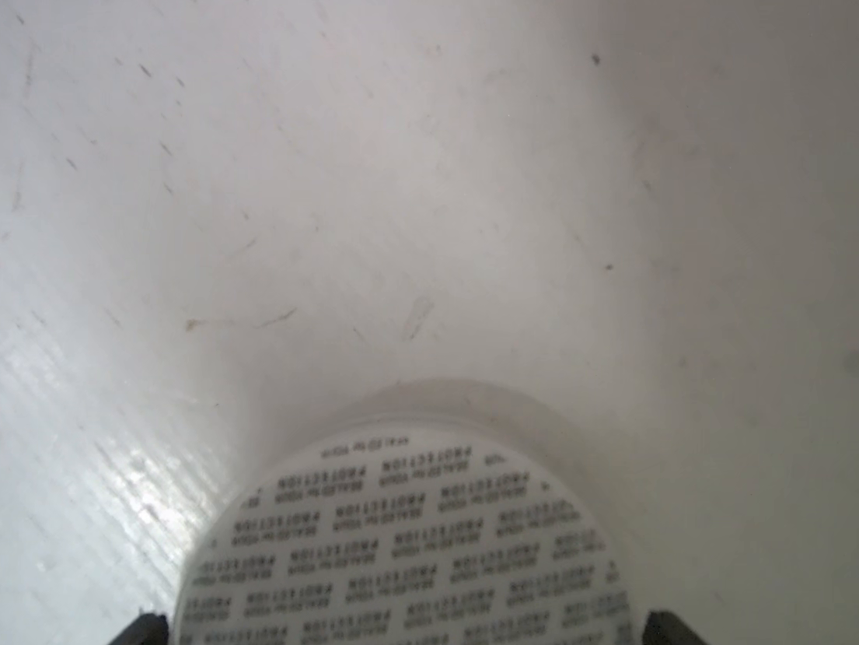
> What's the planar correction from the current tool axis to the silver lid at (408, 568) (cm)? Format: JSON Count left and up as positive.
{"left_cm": 0.0, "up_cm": 1.7}
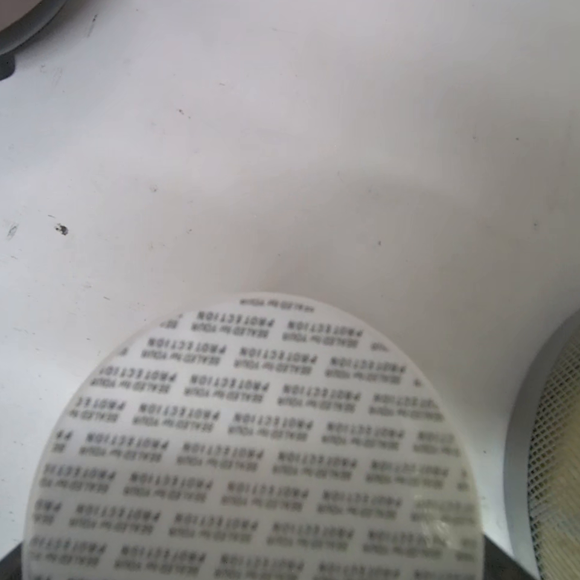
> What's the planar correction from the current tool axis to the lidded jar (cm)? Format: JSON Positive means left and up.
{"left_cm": 0.1, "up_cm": 3.1}
